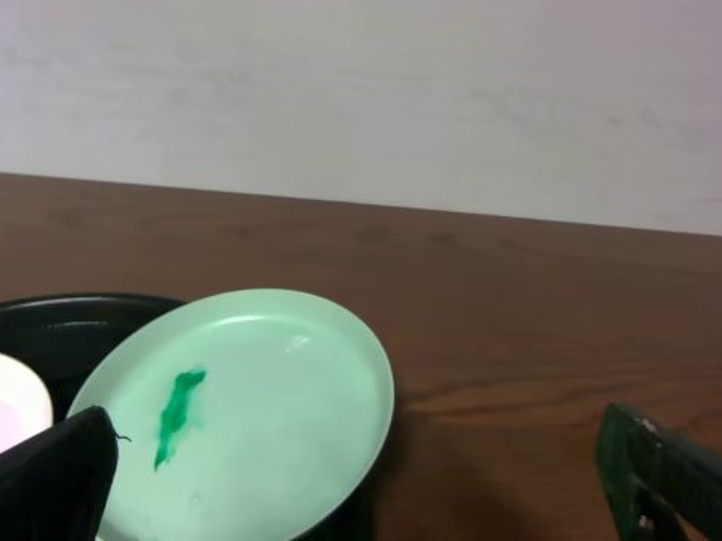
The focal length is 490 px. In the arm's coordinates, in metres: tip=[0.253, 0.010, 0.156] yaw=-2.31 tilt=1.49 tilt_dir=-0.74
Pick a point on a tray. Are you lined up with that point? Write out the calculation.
Tray: pixel (21, 317)
Spot straight below the gripper: below the image
Gap right in the image ≈ -0.223 m
Gap up in the image ≈ 0.212 m
Image right, in the arm's axes = (cos(yaw), sin(yaw)) = (cos(-2.31), sin(-2.31)) = (-0.674, -0.739)
Image up, in the arm's axes = (-sin(yaw), cos(yaw)) = (0.739, -0.674)
Move = gap right × image right + gap up × image up = -0.223 × (-0.674, -0.739) + 0.212 × (0.739, -0.674) = (0.307, 0.022) m
New position = tip + move = (0.253, 0.010) + (0.307, 0.022) = (0.560, 0.032) m
Distance to move = √(0.307² + 0.022²) = 0.308 m
Lined up (within 0.02 m)? 0.308 ≥ 0.02, so no
